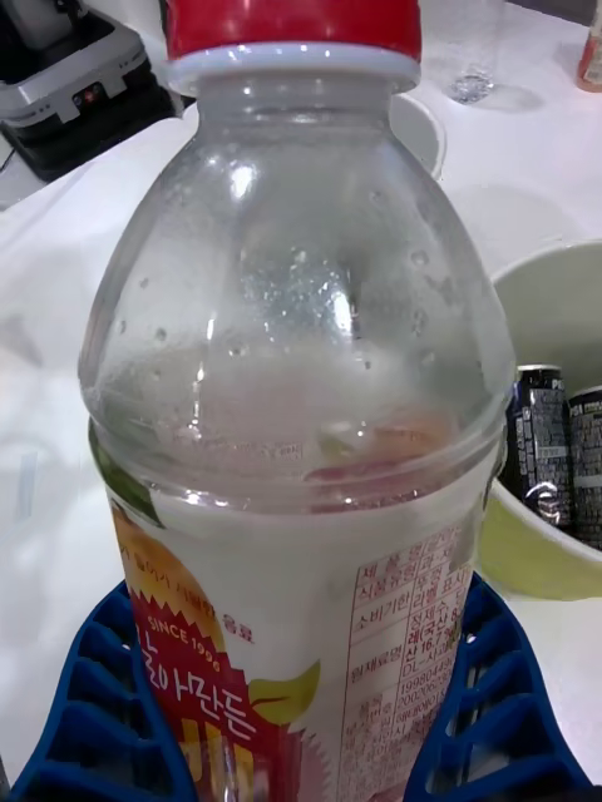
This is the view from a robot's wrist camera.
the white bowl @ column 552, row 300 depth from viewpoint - 32.4 cm
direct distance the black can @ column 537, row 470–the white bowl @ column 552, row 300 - 11.5 cm
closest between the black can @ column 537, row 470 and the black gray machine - The black can
